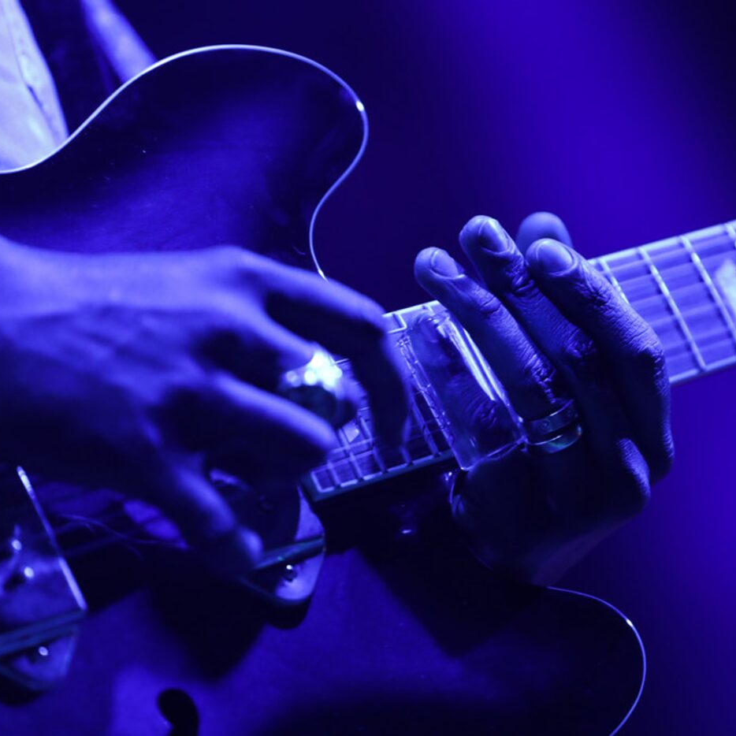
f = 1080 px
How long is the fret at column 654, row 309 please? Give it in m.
0.052 m
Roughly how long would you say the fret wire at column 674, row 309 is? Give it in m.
0.052 m
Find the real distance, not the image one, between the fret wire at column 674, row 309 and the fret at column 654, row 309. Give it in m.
0.008 m
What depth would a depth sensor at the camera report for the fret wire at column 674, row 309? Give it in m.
0.398 m
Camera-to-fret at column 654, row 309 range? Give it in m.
0.396 m
